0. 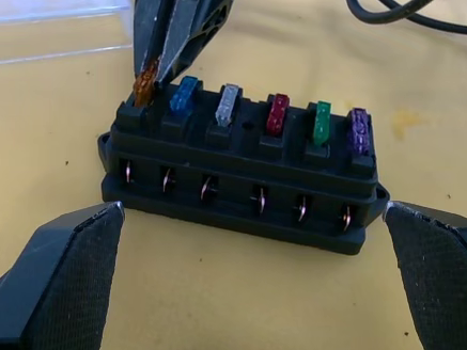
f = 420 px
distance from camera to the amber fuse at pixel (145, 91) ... 5.8in
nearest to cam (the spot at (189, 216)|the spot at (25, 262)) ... The spot at (25, 262)
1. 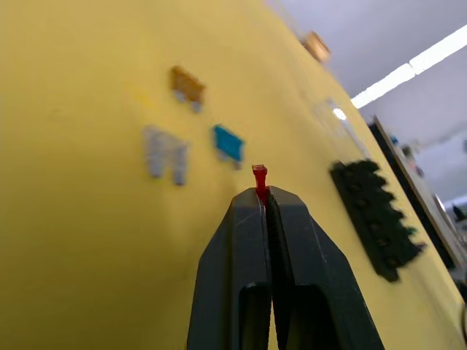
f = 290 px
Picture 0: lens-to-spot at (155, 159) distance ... 5.8in
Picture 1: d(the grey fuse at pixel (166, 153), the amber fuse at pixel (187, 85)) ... 2.2in
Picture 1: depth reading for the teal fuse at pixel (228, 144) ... 6.3in
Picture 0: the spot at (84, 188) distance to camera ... 6.4in
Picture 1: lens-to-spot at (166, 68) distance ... 6.1in
